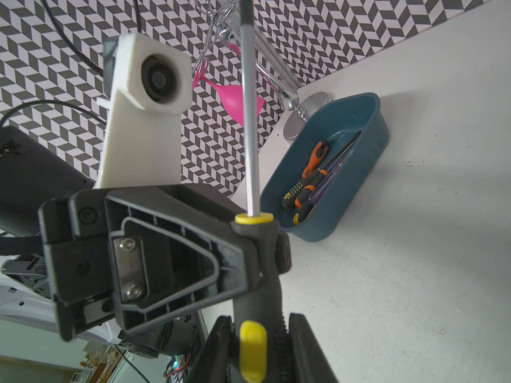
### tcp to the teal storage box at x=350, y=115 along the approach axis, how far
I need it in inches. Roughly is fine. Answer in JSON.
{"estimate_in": 14}

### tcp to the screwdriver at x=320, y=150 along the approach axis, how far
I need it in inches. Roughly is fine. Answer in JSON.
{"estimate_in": 13}

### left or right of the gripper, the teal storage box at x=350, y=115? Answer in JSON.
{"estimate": "right"}

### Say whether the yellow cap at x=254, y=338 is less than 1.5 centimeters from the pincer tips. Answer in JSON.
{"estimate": false}

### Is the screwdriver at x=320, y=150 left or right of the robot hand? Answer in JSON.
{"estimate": "right"}

